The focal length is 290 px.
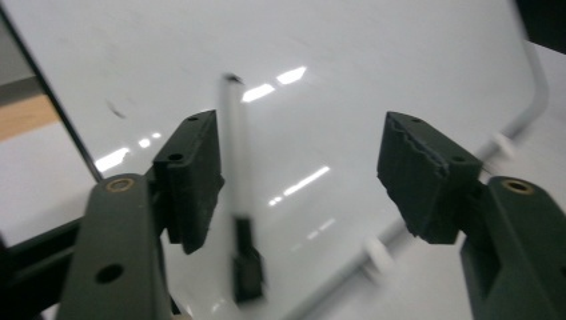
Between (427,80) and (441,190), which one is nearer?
(441,190)

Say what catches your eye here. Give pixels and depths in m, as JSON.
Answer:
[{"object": "board", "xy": [347, 74], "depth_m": 0.199}, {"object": "blurred marker", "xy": [236, 200], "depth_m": 0.158}]

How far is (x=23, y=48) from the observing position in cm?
12.6

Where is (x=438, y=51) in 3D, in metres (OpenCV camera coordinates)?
(0.129, -0.091, 0.240)

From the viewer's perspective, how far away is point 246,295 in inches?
6.08

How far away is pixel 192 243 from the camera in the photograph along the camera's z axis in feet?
0.284

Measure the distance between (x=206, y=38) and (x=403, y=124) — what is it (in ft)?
0.389

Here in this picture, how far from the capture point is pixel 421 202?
87 millimetres

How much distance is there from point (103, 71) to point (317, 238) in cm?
14.5

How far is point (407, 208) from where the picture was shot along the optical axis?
0.310 ft

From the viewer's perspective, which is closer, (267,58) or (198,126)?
(198,126)

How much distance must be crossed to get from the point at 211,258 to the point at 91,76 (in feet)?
0.347

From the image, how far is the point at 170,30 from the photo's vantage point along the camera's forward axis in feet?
0.503

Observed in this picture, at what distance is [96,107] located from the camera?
0.135m

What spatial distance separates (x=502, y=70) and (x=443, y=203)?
0.276 metres

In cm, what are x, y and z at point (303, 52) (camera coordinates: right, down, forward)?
(1.3, -6.9, 18.6)

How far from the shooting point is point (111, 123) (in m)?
0.137

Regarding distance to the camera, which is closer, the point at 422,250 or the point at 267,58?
the point at 267,58
